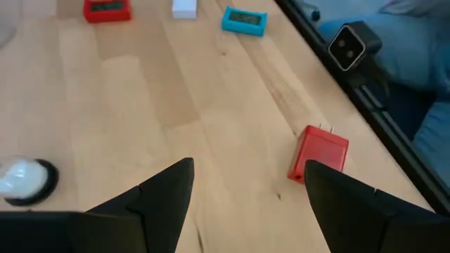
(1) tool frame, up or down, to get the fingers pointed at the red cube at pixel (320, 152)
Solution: down
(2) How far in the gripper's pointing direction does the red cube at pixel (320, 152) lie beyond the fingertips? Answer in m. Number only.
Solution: 0.107
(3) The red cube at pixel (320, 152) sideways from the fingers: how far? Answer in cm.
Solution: 8.2 to the right
